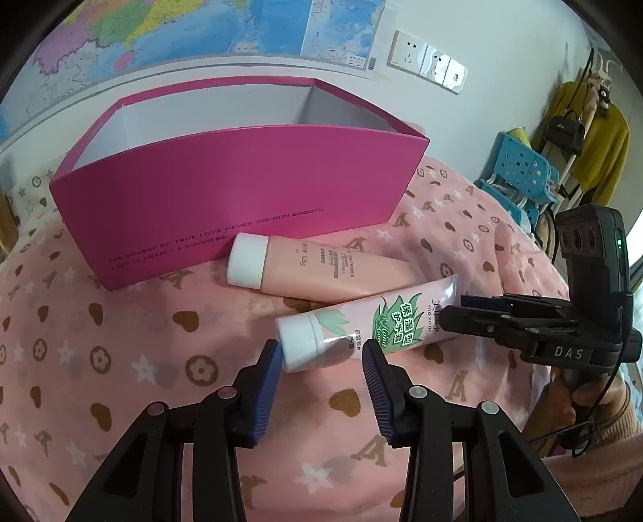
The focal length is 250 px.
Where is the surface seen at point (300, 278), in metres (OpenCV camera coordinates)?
(-0.014, -0.002, 0.159)

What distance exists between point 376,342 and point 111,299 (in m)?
0.19

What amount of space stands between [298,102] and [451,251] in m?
0.31

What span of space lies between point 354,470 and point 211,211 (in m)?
0.18

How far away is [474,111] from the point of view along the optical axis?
0.48 m

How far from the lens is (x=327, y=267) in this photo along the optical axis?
16.6cm

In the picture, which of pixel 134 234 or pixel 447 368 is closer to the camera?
pixel 134 234

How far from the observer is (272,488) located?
96 mm

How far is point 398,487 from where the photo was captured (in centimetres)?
10.4

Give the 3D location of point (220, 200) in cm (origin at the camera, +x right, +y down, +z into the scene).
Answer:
(-6.6, -5.3, 14.4)

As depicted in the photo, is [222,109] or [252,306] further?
[222,109]

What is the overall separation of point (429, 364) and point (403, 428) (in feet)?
0.36

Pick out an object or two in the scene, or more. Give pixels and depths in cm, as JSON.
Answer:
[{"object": "pink blanket", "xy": [120, 341], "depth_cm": 12.4}, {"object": "hand-cream tube", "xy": [361, 325], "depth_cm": 13.8}, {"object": "magenta box", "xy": [240, 180], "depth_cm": 14.0}]

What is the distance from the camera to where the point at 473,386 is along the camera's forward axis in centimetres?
15.3

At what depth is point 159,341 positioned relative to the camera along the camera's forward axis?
0.439ft

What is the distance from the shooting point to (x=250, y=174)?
0.14 meters

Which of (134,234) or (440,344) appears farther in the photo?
(440,344)

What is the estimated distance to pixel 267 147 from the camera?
13.0 centimetres
